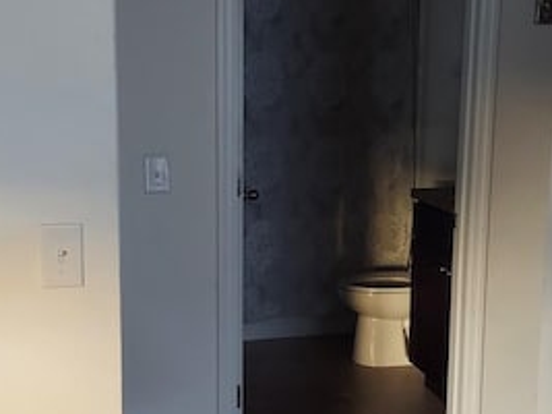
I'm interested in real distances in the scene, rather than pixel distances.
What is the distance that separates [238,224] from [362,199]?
196 centimetres

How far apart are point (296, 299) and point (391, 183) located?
774 mm

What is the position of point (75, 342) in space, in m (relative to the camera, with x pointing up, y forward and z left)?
(-0.25, 1.65, 0.36)

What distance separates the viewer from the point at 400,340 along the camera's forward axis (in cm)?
432

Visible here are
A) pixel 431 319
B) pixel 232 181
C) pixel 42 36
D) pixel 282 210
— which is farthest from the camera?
pixel 282 210

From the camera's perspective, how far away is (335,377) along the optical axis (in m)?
4.18

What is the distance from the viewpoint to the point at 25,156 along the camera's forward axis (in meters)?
1.57

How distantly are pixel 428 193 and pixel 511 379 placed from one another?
93 centimetres

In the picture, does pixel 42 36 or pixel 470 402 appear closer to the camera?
pixel 42 36

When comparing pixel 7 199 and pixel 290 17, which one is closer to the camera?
pixel 7 199

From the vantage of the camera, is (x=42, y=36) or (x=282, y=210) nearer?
(x=42, y=36)

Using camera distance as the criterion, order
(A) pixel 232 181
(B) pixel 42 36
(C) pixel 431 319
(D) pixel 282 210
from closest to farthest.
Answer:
(B) pixel 42 36 < (A) pixel 232 181 < (C) pixel 431 319 < (D) pixel 282 210

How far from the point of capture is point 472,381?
10.3 feet

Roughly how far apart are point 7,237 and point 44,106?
24 centimetres

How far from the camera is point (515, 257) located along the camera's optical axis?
3.11 meters

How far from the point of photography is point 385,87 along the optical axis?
458 centimetres

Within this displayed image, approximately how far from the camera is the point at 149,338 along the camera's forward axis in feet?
9.19

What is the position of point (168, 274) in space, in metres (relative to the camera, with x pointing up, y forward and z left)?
(-0.21, 2.78, 0.33)

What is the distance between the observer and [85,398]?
1670mm

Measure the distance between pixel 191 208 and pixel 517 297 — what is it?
1.18 metres

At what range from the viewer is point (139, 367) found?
2.81 metres

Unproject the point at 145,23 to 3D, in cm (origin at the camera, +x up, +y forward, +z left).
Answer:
(53, 263, 38)

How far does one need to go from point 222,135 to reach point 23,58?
1.24m
